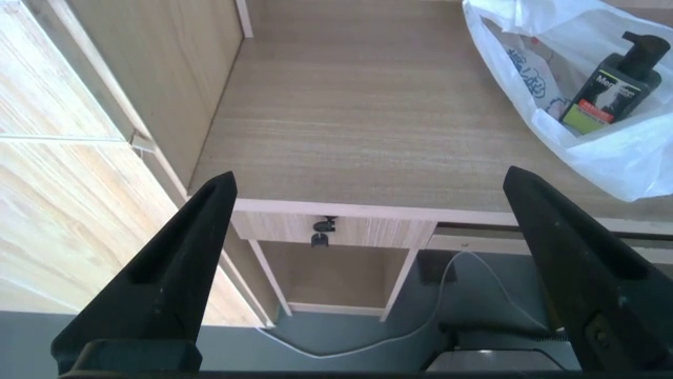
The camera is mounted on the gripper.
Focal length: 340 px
**What's the 3D distance pixel (327, 286) to pixel (208, 226) in centimetres? No need to be exact.**
87

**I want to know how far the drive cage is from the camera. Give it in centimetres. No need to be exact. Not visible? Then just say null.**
null

